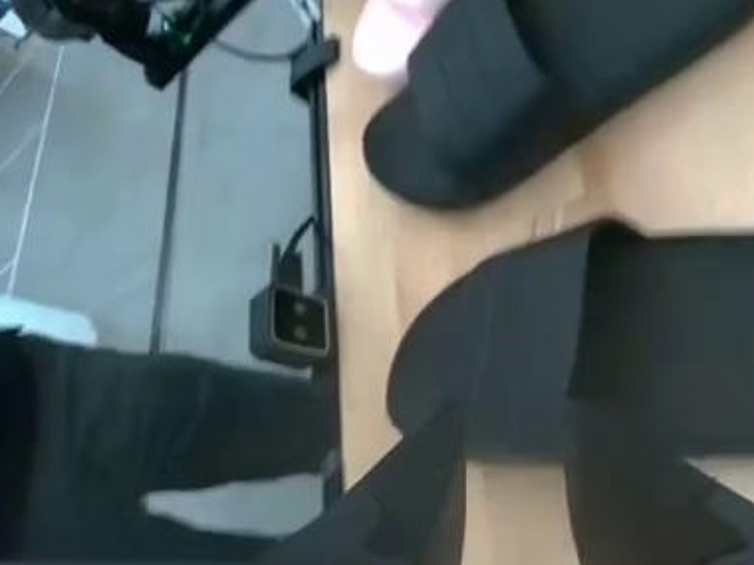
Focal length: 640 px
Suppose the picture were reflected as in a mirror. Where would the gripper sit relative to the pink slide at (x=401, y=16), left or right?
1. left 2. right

1. left

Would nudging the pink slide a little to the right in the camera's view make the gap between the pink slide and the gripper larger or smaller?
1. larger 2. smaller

2. smaller

